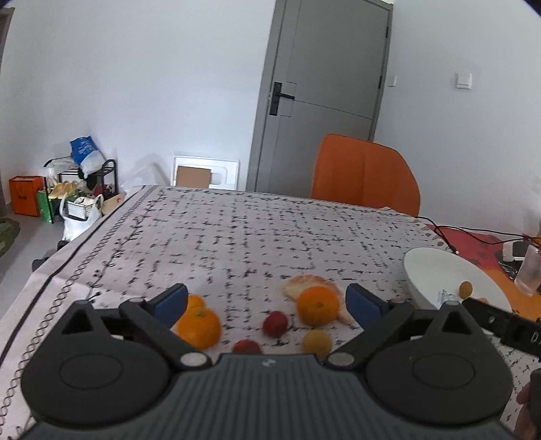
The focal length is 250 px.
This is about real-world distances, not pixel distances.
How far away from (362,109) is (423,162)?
68.2 centimetres

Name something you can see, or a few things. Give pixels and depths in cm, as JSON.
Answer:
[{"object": "rack", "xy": [81, 186], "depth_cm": 145.1}, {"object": "small yellow fruit", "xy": [316, 342], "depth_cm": 20.1}, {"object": "orange", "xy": [318, 304], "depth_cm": 23.0}]

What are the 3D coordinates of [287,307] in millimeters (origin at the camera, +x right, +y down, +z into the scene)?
(20, 87, 261)

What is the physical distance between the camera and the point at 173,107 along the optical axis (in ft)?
4.88

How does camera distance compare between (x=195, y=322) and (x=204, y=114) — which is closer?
(x=195, y=322)

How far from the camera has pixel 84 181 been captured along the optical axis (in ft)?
4.80

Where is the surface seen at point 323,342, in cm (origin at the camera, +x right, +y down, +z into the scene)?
(4.8, 10.1, 20.0)

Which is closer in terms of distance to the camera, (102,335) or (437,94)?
(102,335)

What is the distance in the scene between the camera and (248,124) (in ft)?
5.25

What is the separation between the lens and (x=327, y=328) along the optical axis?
24.1 centimetres

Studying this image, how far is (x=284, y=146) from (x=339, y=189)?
0.99 m

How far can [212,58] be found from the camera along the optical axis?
4.488ft

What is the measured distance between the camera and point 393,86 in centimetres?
140.7

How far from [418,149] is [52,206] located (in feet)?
8.66

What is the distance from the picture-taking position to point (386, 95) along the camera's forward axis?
1.49 metres

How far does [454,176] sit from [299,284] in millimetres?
1109

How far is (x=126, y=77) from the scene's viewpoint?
133.2cm

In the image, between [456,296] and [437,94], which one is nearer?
[456,296]
